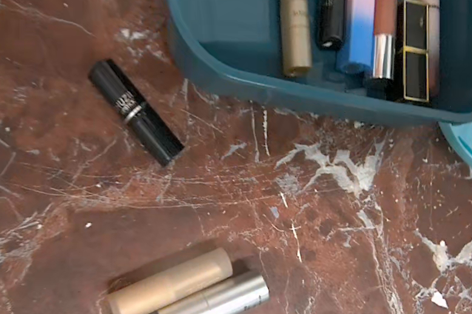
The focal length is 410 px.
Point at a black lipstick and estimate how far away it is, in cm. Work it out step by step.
Location: (108, 76)
Edges: (96, 63), (173, 158)
Size in the image = √((173 − 96)² + (158 − 63)²) = 122 px
Physical size ≈ 7.5 cm
Distance from the camera = focal length × physical size ÷ size in the image = 410 × 7.5 ÷ 122 = 25.2 cm
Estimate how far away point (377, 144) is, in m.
0.329
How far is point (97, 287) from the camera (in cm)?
27.1
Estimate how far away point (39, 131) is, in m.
0.268
